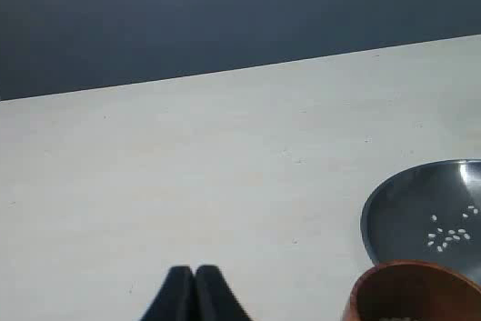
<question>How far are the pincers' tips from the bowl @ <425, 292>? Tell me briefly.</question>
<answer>I estimate 18.0 cm.</answer>
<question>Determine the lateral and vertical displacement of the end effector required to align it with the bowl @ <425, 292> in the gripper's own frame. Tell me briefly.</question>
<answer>It's 12.6 cm right and 7.1 cm down.</answer>
